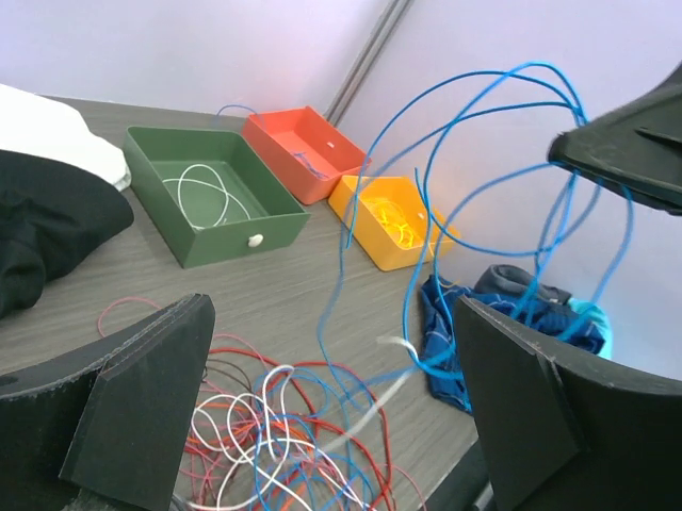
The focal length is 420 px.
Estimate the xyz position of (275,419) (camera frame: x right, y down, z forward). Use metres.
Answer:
(-0.067, 0.163, 0.420)

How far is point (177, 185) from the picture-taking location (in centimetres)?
58.7

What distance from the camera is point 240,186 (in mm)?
662

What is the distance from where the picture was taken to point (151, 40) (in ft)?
1.997

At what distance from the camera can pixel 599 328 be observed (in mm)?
603

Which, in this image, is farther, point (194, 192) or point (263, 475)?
point (194, 192)

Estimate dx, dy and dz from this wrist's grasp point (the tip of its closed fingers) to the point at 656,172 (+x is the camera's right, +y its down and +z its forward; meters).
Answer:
(0.152, -0.058, 0.046)

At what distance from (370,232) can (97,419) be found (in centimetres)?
64.1

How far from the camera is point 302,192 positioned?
2.333 ft

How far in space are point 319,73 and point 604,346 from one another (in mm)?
714

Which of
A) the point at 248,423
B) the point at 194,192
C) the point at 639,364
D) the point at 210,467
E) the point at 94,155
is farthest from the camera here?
the point at 639,364

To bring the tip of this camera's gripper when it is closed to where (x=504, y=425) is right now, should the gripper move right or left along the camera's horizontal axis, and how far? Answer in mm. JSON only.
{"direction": "right", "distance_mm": 45}

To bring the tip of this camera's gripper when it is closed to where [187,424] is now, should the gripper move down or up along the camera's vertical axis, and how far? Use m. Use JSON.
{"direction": "down", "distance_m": 0.032}

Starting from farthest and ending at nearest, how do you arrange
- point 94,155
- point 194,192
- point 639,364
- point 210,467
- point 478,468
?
point 639,364 → point 194,192 → point 478,468 → point 94,155 → point 210,467

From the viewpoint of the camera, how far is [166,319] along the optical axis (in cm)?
11.5

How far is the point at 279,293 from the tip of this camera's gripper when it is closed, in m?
0.408

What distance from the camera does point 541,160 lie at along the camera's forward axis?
71.4 cm

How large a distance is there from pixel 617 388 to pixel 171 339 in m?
0.101

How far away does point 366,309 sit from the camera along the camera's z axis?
24.32 inches

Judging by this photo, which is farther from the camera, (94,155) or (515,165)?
(515,165)

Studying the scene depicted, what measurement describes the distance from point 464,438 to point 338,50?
0.743 m

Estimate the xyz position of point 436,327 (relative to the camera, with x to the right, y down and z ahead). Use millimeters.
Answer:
(142, 105, 628)

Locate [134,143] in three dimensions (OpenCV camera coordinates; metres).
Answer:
(-0.255, -0.141, 0.512)

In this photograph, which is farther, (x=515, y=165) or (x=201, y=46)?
(x=515, y=165)

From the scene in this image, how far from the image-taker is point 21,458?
0.198 feet

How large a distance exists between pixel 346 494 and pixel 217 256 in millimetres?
304

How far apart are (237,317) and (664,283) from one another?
2.062 feet
